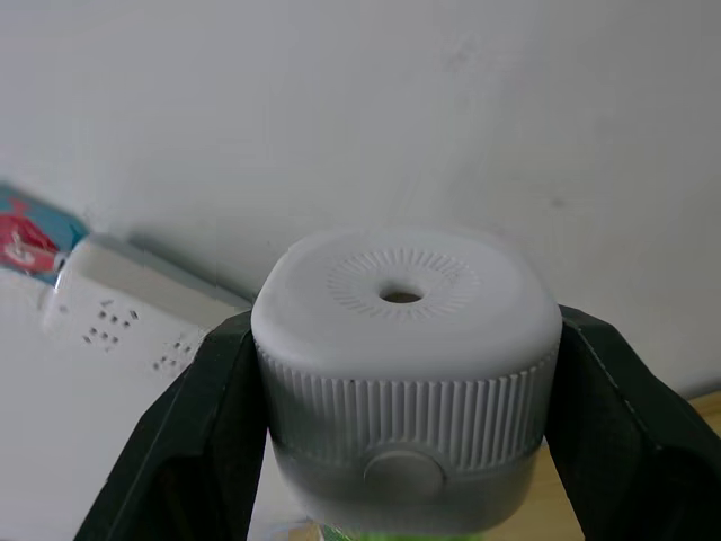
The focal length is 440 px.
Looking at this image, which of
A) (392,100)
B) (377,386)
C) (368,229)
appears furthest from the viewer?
(392,100)

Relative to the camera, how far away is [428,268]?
0.092 m

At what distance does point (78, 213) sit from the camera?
0.792 ft

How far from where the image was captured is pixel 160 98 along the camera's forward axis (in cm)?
19.6

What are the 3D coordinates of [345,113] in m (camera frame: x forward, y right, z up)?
(0.191, -0.006, 0.068)

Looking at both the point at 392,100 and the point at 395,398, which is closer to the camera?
the point at 395,398

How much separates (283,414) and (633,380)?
5.5cm

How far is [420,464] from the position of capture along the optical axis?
70 mm

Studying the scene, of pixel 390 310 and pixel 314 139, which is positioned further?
pixel 314 139

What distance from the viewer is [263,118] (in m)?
0.197

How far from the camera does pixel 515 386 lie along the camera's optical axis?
6.7 centimetres

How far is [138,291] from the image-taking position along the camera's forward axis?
0.228 metres

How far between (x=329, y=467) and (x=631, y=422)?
46mm

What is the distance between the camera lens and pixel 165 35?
181 millimetres

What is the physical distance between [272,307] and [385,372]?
25mm

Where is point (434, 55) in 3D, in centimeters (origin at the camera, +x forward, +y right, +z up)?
(17.4, 3.0, 8.6)

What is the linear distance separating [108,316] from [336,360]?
21.6 centimetres

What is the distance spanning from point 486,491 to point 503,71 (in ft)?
0.516

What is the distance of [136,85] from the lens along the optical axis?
19.4cm

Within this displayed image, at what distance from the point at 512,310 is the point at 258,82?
15.9cm

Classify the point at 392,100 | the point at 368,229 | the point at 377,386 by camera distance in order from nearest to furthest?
the point at 377,386 < the point at 368,229 < the point at 392,100

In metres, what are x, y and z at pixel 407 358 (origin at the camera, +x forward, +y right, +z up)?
(0.065, 0.007, -0.013)

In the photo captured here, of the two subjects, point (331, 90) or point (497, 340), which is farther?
point (331, 90)
